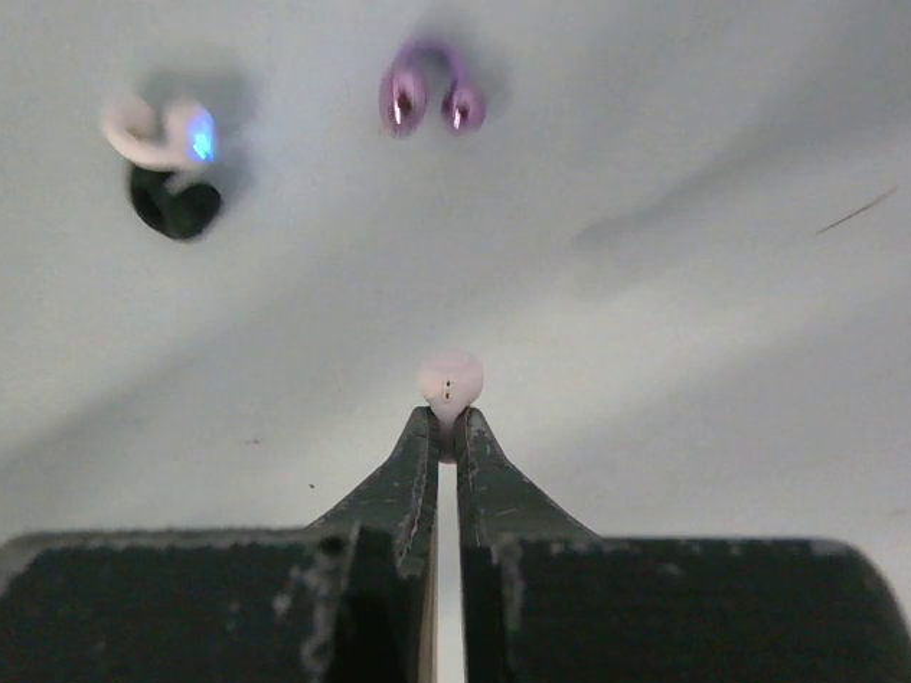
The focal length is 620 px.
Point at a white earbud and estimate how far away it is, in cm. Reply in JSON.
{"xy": [185, 152], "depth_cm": 15.9}
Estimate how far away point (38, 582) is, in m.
0.03
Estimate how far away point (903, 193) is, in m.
0.20
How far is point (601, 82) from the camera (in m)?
0.18
